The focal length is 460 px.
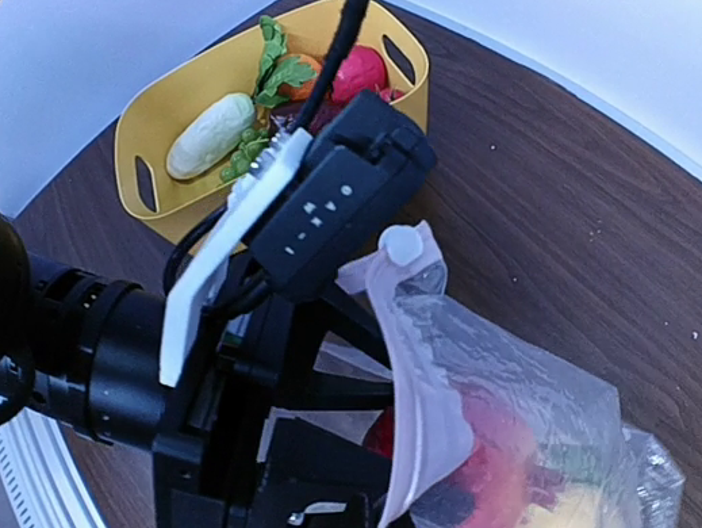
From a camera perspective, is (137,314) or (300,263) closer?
(300,263)

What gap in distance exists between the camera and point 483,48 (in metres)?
0.538

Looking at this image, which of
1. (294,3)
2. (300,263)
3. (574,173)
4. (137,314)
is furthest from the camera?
(294,3)

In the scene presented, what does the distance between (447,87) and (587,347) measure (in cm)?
34.0

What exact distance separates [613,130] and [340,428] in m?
0.425

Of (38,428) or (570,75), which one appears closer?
(38,428)

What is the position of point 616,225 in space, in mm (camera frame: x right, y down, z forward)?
(257, -39, 394)

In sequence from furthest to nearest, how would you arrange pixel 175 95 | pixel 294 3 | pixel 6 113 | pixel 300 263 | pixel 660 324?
pixel 294 3 > pixel 6 113 > pixel 175 95 > pixel 660 324 > pixel 300 263

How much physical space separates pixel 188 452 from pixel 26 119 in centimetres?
72.8

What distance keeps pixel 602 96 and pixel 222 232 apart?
0.526m

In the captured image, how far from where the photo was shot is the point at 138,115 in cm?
46.4

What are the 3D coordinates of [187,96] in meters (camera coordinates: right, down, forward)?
(-0.192, -0.194, 0.490)

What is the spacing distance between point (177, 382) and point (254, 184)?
0.198ft

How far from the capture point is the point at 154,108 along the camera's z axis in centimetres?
47.9

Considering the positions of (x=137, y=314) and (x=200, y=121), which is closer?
(x=137, y=314)

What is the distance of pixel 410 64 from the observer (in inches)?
16.76

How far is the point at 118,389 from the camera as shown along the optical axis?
0.414ft

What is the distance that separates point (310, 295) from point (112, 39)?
0.709 meters

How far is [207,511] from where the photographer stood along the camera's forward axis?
0.113 m

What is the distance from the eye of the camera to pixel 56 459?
1.347 feet

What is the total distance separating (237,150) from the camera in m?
0.520

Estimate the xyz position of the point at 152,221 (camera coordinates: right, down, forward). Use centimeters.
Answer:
(-17.3, -3.7, 37.2)

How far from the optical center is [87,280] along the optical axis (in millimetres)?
143
